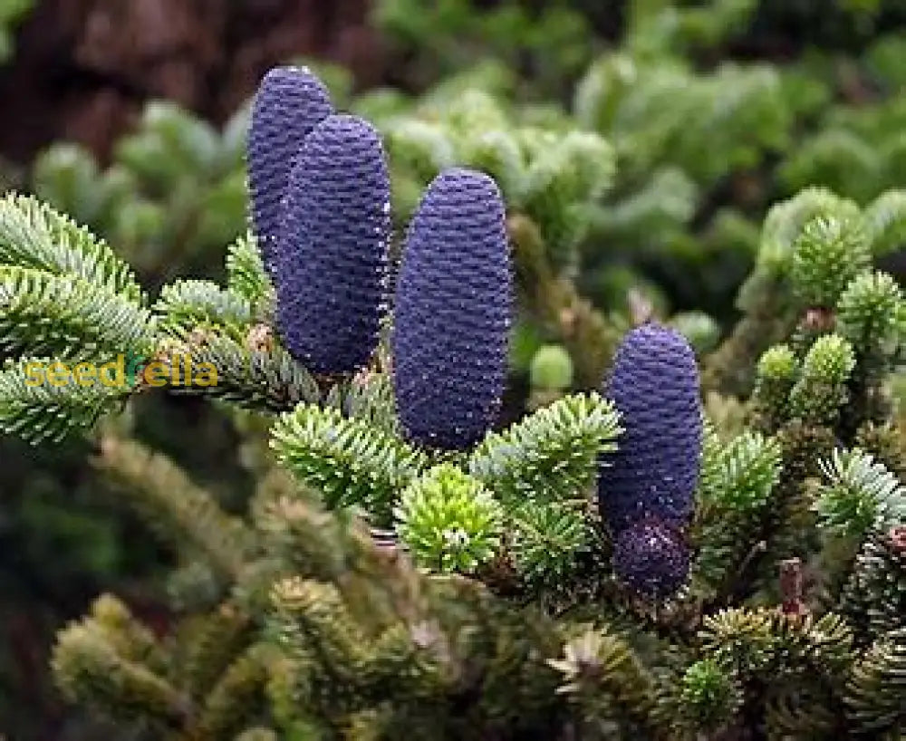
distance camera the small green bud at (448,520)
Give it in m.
Depth: 0.585 m.
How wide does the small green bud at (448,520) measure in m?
About 0.028 m across.
